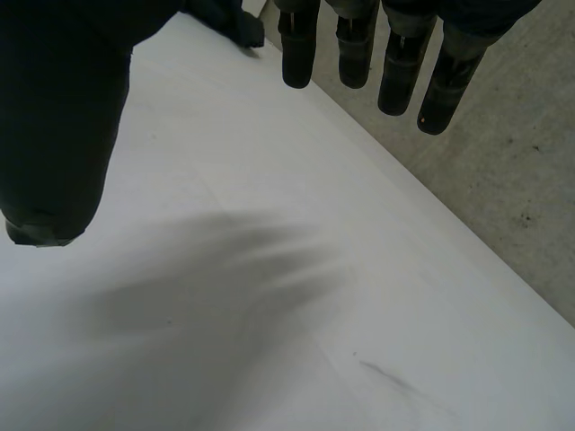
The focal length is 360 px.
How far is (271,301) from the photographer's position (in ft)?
0.688

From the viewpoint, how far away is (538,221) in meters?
0.580

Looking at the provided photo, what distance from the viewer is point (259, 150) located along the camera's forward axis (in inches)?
14.06

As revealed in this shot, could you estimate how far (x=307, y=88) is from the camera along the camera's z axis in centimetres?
73.0

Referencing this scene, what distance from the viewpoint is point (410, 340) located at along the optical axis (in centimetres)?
25.8

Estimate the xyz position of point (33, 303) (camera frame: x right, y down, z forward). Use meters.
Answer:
(-0.099, 0.036, 0.138)

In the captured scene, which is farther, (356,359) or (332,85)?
(332,85)

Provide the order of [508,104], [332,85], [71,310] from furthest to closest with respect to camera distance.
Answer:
[332,85] → [508,104] → [71,310]

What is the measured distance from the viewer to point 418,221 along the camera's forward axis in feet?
1.578

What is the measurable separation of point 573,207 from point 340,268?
496 mm

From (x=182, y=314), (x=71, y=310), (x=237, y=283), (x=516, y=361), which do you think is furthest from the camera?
(x=516, y=361)

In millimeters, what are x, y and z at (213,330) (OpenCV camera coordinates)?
(-35, 58, 173)

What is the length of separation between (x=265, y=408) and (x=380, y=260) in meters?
0.197

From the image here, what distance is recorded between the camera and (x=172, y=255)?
7.59 inches

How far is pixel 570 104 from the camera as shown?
54.7 cm

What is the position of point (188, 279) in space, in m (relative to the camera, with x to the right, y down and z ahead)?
(-0.051, 0.036, 0.187)

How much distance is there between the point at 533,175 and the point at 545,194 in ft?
0.118

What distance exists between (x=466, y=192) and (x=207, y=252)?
1.911ft

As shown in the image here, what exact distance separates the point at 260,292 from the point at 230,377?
59mm

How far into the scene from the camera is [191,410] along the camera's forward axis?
0.461ft

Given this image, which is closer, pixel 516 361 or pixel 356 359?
pixel 356 359

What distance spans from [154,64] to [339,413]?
0.362 metres

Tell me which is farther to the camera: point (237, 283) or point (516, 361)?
point (516, 361)
